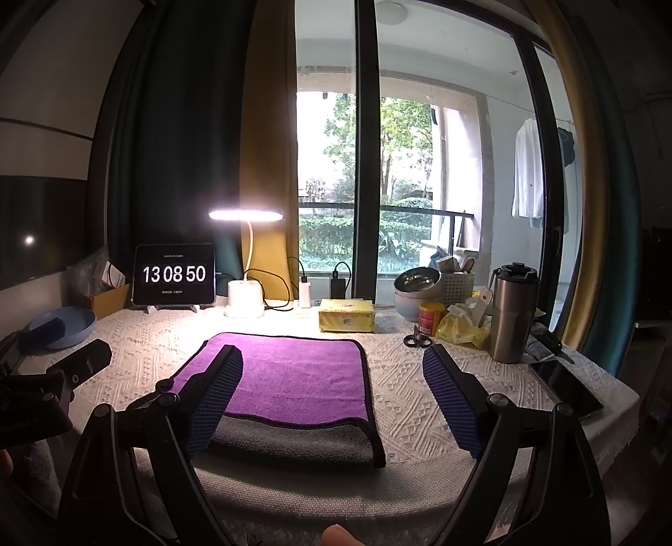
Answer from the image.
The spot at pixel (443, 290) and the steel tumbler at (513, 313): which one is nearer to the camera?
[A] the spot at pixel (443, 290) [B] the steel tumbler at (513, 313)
B
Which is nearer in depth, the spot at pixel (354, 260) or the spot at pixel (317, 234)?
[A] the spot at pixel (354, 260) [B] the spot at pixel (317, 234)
A
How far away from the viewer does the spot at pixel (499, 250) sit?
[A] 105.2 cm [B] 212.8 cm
B
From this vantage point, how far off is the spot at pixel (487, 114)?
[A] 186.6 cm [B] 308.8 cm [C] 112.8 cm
A
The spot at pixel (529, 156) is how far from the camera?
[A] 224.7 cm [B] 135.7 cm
B
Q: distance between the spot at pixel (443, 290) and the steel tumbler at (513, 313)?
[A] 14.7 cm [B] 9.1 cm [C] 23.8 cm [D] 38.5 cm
C
